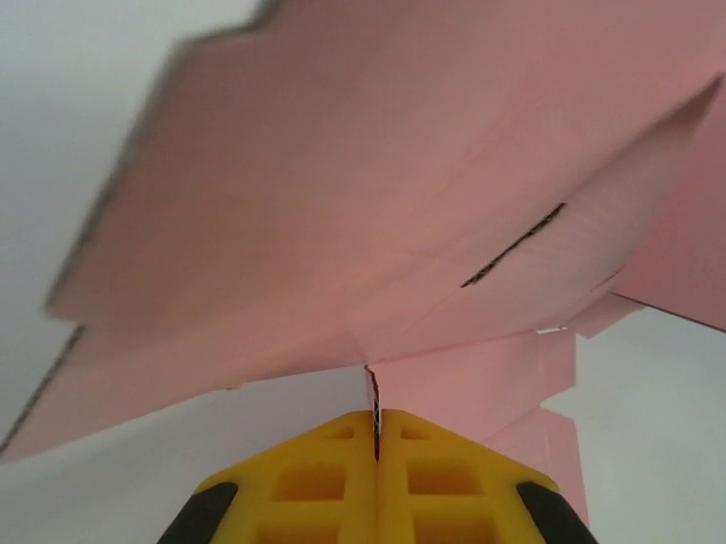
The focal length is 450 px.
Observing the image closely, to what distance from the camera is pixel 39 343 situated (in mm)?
174

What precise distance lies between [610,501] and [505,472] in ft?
0.925

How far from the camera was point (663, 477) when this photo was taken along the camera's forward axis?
31.6 cm

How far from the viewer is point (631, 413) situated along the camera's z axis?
33.2 centimetres

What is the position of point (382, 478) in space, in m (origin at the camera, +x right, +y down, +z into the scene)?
(0.003, 0.030, 0.065)

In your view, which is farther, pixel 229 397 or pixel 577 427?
pixel 577 427

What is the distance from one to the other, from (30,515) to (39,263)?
9.6 cm

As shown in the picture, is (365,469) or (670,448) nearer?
(365,469)

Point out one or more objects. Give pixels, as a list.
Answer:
- paper box [374,204]

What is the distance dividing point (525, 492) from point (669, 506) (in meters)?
0.338

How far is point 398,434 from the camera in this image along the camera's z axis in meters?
0.080

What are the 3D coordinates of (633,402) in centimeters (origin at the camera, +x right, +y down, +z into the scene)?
(21.1, 10.1, 34.0)

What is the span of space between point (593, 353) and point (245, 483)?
34.5 cm

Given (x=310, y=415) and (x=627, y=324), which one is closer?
(x=310, y=415)

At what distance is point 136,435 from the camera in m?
0.176

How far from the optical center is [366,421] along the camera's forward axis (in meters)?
0.085

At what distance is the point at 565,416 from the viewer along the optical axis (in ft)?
0.955

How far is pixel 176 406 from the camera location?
0.188 meters
